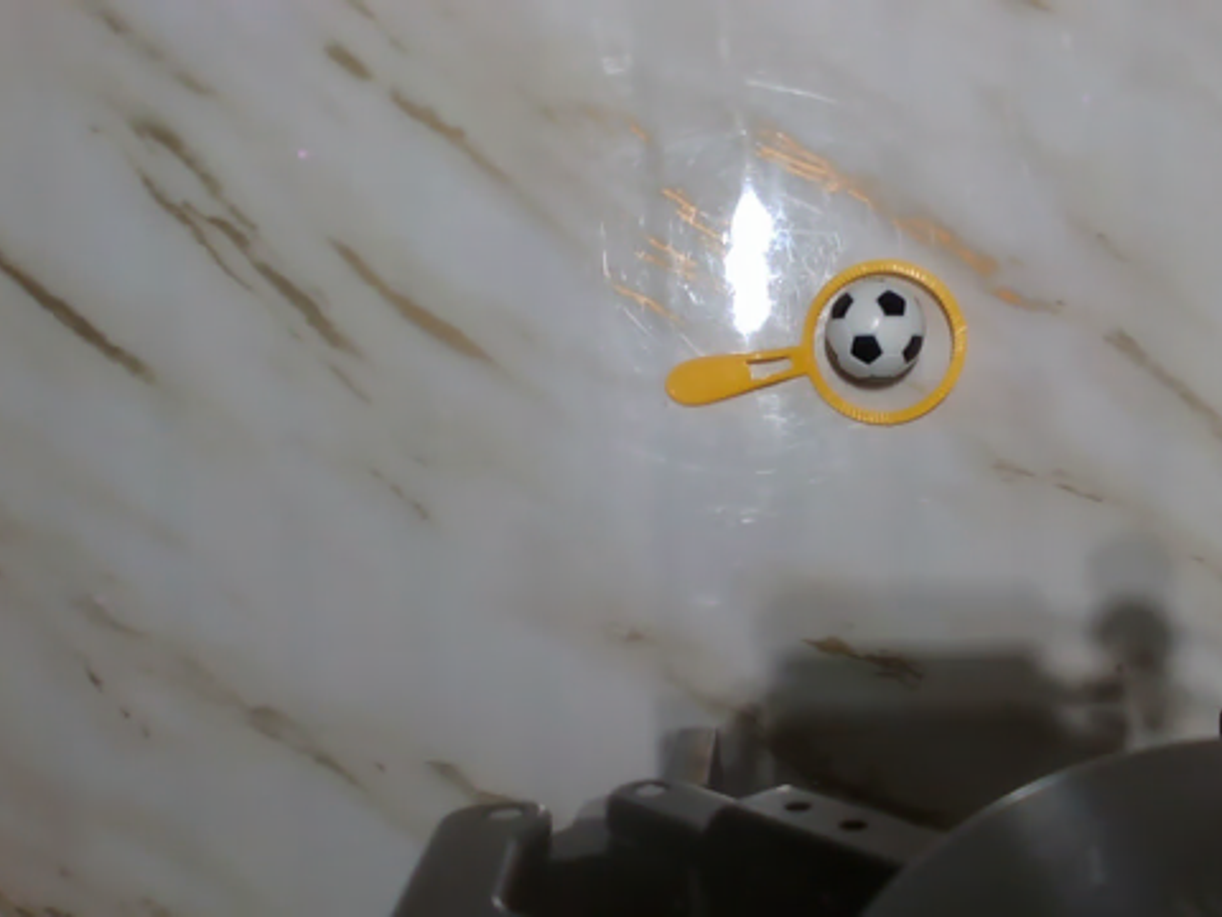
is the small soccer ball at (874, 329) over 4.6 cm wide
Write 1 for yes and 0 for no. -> 0
